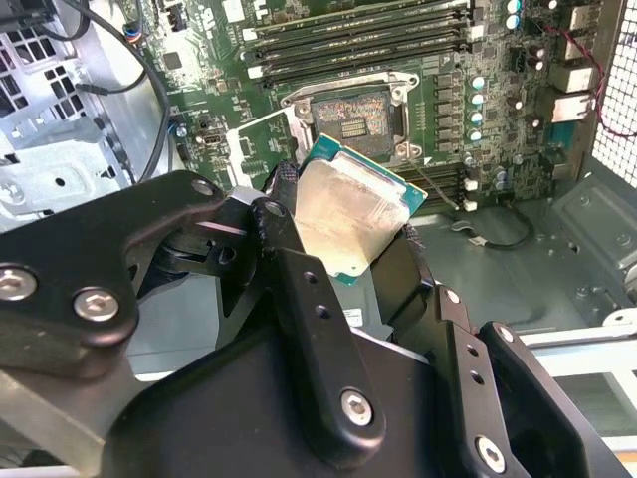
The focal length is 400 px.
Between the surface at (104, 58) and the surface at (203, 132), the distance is 9 centimetres.
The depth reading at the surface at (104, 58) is 29 centimetres.
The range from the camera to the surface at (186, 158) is 32 centimetres.
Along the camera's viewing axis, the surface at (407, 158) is 32 centimetres out.
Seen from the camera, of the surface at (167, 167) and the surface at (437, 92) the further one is the surface at (167, 167).
